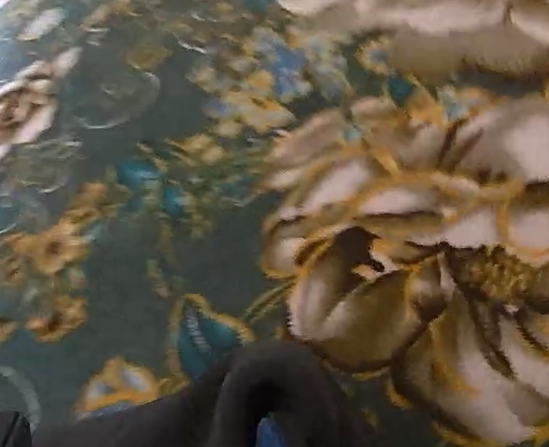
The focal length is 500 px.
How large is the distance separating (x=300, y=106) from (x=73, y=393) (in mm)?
209

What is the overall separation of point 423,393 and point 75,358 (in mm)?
183

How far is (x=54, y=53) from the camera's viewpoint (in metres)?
0.50

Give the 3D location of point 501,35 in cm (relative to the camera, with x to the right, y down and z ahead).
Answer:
(14.6, -11.7, 27.4)

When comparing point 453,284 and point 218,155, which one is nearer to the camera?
point 453,284

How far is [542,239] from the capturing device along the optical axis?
19.7 cm

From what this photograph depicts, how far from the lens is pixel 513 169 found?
0.22 meters

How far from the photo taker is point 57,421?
233 millimetres

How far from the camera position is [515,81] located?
0.25m

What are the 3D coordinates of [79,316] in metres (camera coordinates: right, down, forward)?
(-0.111, 0.053, 0.269)

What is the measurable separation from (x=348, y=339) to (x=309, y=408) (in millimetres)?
53

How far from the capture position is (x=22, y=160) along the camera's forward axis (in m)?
0.40

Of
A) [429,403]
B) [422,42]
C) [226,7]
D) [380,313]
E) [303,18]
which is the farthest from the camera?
[226,7]

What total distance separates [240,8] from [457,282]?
29.4cm

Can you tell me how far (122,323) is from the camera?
10.00 inches

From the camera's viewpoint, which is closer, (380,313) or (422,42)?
(380,313)

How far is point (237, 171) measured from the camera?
0.28 m

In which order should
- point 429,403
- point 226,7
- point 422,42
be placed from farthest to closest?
point 226,7 > point 422,42 > point 429,403

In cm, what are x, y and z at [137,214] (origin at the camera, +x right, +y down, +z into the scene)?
(-8.3, -0.6, 29.6)

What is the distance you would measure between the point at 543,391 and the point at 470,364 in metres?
0.03

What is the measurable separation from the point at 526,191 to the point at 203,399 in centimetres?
17.0

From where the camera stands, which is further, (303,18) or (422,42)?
(303,18)

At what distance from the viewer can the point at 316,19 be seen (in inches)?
13.56
